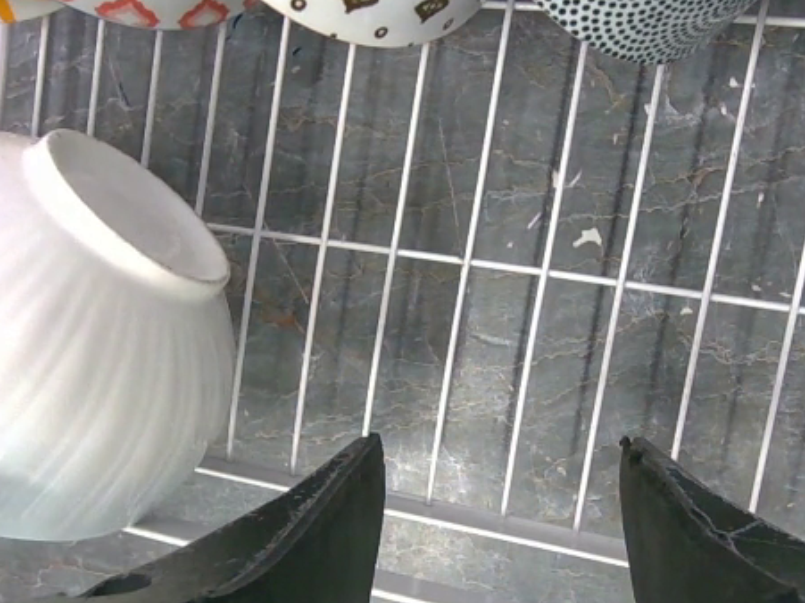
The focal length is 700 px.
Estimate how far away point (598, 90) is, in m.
0.264
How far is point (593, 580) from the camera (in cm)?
27.8
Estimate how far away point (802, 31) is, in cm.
24.7
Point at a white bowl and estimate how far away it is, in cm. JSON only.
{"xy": [86, 345], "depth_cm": 15.4}
